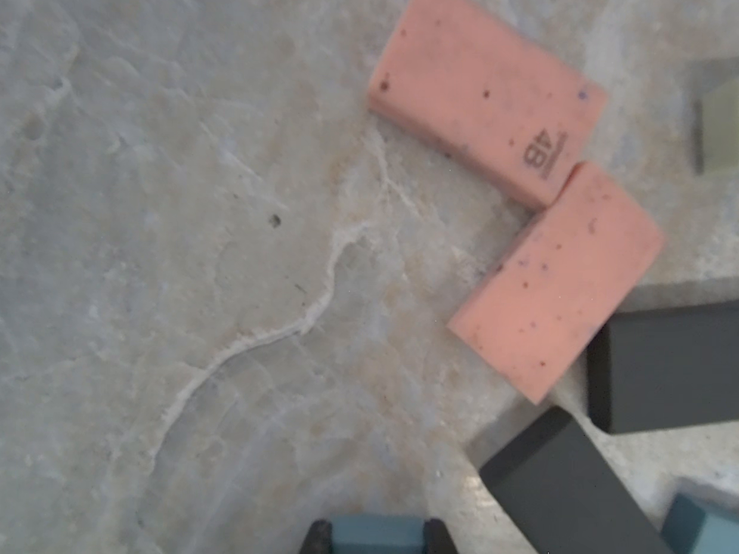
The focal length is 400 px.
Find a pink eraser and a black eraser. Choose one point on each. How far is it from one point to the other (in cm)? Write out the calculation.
Pink eraser: at (472, 87), depth ≈ 7.9 cm
Black eraser: at (699, 364), depth ≈ 8.8 cm
Offset in the image plane ≈ 7.3 cm
Depth offset = 8.8 − 7.9 = 0.9 cm
Distance = √(offset in the image plane² + depth offset²) = √(7.3² + 0.9²) = 7.4 cm
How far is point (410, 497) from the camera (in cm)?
9.7
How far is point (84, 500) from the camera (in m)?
0.093
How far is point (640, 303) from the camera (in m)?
0.095
